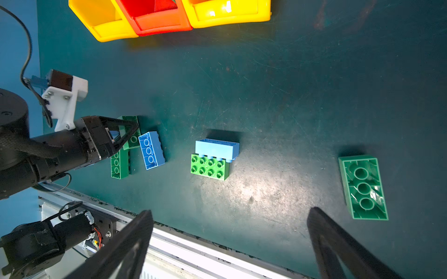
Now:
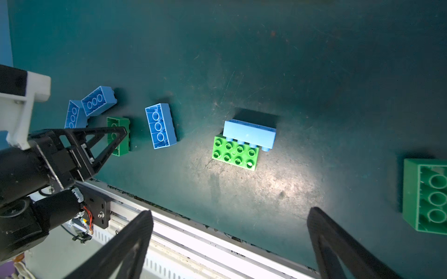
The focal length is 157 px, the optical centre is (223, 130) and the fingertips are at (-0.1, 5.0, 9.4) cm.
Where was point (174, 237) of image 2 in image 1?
[169, 250]
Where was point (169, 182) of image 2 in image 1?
[162, 198]
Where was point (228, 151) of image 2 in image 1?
[202, 165]
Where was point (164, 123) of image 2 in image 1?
[153, 147]
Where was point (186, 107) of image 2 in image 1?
[170, 133]
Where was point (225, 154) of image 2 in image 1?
[200, 168]
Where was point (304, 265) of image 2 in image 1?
[283, 267]
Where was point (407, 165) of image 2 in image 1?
[340, 162]
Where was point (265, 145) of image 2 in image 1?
[228, 157]
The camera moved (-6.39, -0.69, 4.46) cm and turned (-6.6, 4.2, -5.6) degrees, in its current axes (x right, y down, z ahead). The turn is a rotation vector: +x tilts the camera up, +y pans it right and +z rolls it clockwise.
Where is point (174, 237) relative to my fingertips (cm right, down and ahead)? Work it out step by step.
Same point in image 1: (169, 250)
Lens distortion: small
With the camera's turn undone = (169, 250) rotated by (6.6, -4.2, 5.6) degrees = (150, 221)
Shift in x = 150 - 174 = -24 px
Pixels from centre = 150 - 223 = -73 px
Depth = (focal length * move right - pixels from centre * move ahead) / shift = (157 * (-6.39) - (-73) * 4.46) / (-24) = (-1003.23 - (-325.58)) / (-24) = -677.65 / (-24) = 28.2 cm
Right of the camera: about -8.8 cm
Down from the camera: about 18.0 cm
Offset = (right, down, depth) - fingertips = (-8.8, 18.0, 28.2) - (-0.1, 5.0, 9.4) = (-8.7, 13.0, 18.8) cm
Between the fingers? no
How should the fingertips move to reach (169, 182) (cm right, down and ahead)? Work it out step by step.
Same point in image 1: (162, 198)
Lens distortion: small
With the camera's turn undone = (162, 198) rotated by (6.6, -4.2, 5.6) degrees = (146, 173)
Shift in x = 146 - 169 = -23 px
Pixels from centre = 146 - 223 = -77 px
Depth = (focal length * move right - pixels from centre * move ahead) / shift = (157 * (-6.39) - (-77) * 4.46) / (-23) = (-1003.23 - (-343.42)) / (-23) = -659.81 / (-23) = 28.7 cm
Right of the camera: about -9.9 cm
Down from the camera: about 8.9 cm
Offset = (right, down, depth) - fingertips = (-9.9, 8.9, 28.7) - (-0.1, 5.0, 9.4) = (-9.8, 3.9, 19.3) cm
Between the fingers? no
